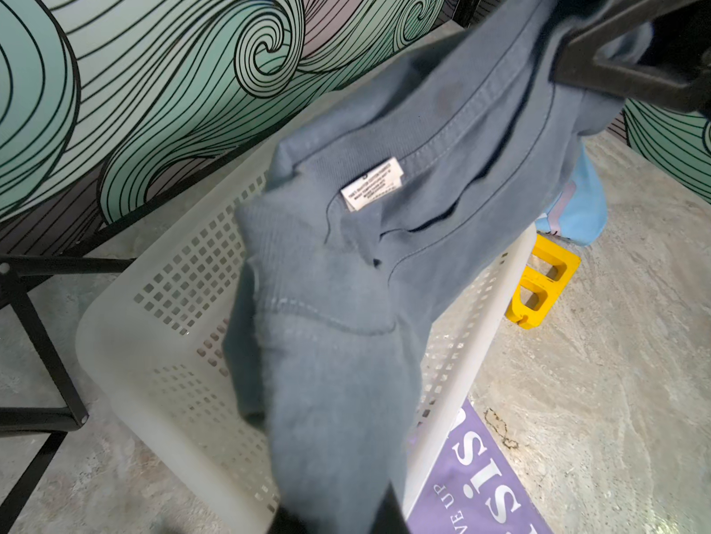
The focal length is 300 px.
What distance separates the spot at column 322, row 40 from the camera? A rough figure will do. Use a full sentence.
The distance between the lens and the spot at column 322, row 40 is 0.43 m.
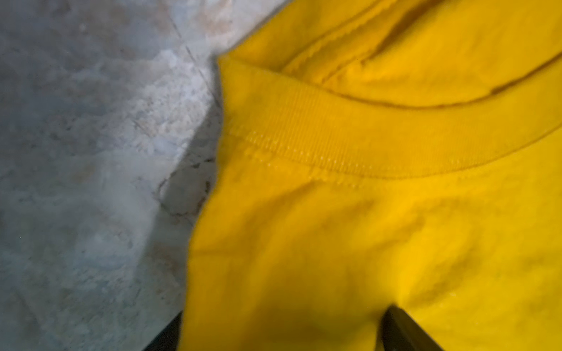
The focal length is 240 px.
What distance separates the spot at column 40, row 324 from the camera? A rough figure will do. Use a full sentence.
The distance between the lens and the spot at column 40, row 324 is 0.10 m.
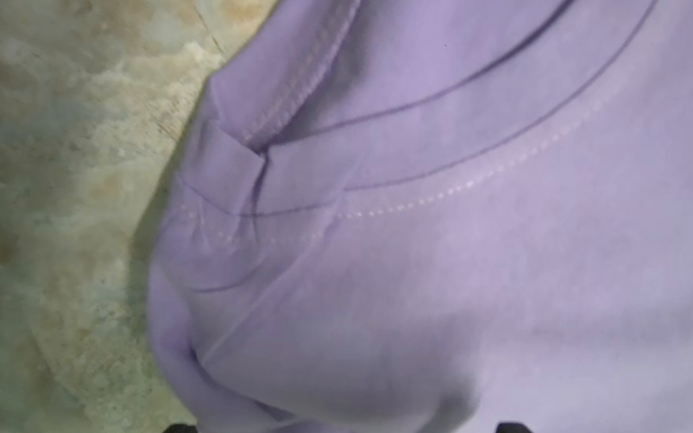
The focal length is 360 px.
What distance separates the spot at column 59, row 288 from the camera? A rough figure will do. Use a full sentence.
The distance between the lens and the spot at column 59, row 288 is 0.11 m.
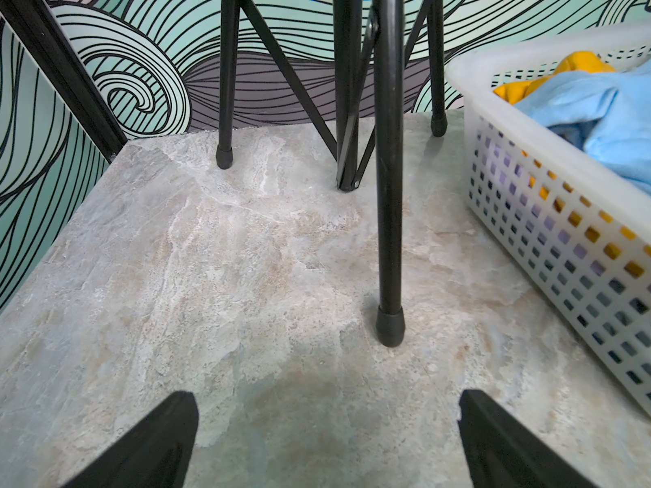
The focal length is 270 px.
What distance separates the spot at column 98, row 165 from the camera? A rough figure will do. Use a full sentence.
The distance between the lens and the spot at column 98, row 165 is 0.38 m.
